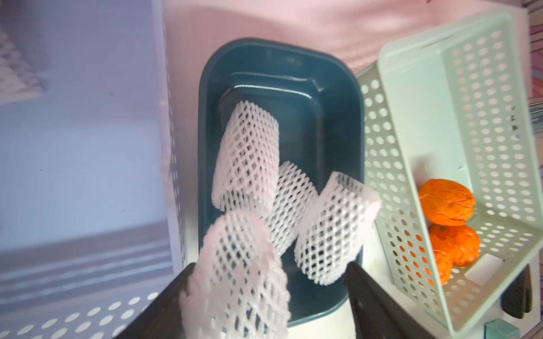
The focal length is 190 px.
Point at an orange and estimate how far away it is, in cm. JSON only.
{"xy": [447, 200], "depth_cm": 26.7}
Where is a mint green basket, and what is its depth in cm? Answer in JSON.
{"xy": [447, 119], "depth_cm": 33.9}
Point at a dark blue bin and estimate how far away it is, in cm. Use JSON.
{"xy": [297, 81], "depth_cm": 22.4}
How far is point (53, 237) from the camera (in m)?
0.17
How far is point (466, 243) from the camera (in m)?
0.28
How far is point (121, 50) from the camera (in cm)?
18.1
